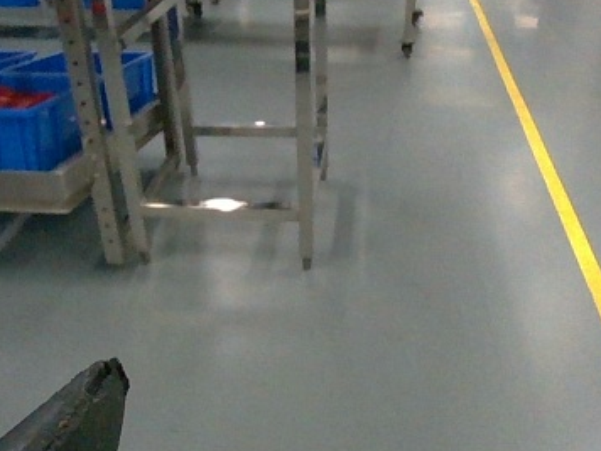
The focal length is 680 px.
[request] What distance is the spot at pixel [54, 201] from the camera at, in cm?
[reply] About 167.8 centimeters.
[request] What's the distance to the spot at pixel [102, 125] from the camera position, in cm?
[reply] About 173.9 centimeters.
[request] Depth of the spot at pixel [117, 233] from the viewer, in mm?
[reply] About 1879 millimeters.
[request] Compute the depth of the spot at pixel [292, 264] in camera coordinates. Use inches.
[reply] About 76.5 inches.
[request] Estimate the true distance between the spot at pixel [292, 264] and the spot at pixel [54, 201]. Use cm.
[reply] About 65.4 centimeters.
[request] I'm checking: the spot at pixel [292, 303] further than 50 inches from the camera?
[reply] Yes.
